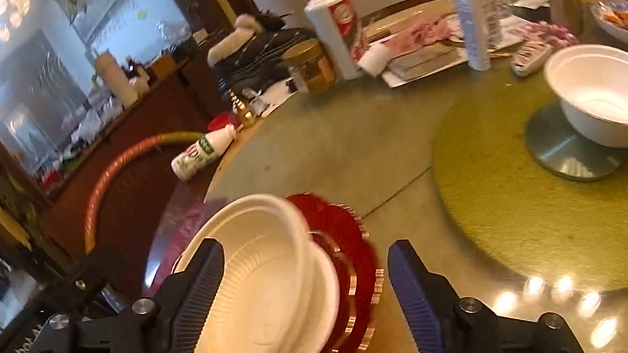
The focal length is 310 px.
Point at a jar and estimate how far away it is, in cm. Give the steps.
Location: (310, 69)
Edges: (291, 77), (328, 58)
Span in the image = √((328 - 291)² + (77 - 58)²) = 42 px
True span ≈ 7.1 cm
Depth = focal length · true span / span in the image = 310 · 7.1 / 42 = 52.4 cm
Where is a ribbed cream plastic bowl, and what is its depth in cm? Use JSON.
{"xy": [238, 317], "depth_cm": 21.3}
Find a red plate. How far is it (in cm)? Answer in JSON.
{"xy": [341, 235], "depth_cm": 23.5}
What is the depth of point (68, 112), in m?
1.032
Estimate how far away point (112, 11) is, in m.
1.151
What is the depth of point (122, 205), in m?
1.042
